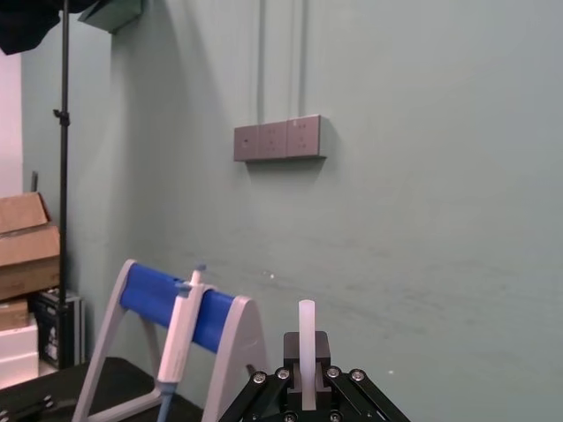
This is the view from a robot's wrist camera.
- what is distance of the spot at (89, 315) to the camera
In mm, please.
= 1552
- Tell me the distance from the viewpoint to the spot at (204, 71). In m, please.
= 1.038
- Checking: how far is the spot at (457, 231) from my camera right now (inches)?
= 23.8
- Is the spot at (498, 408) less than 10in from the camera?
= no
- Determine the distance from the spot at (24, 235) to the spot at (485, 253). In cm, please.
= 176.2
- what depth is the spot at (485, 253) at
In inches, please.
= 22.7
